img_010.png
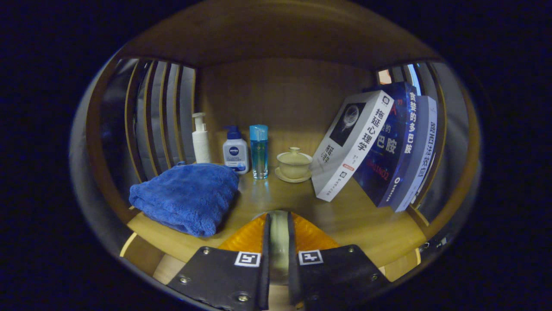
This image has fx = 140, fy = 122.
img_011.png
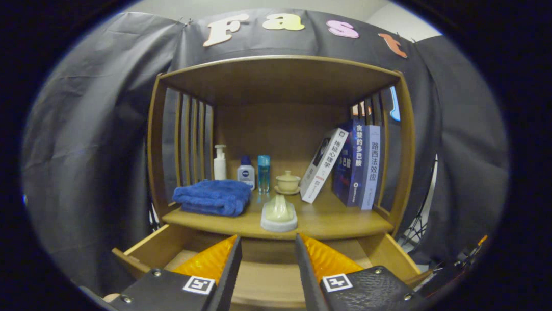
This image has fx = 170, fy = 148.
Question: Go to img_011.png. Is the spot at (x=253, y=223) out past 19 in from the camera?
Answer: No

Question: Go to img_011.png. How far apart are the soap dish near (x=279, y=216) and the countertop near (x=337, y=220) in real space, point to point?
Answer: About 5.6 in

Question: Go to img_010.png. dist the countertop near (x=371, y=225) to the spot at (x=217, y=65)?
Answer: About 22.9 in

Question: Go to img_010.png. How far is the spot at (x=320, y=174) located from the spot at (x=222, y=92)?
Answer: About 14.1 in

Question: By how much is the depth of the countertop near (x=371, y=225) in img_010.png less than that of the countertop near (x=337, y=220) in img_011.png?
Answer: 6.2 in

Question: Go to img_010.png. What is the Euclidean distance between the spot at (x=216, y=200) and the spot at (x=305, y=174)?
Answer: About 7.8 in

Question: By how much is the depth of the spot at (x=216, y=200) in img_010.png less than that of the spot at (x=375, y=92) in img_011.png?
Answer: 7.9 in

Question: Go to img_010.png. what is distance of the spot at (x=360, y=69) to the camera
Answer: About 10.8 in

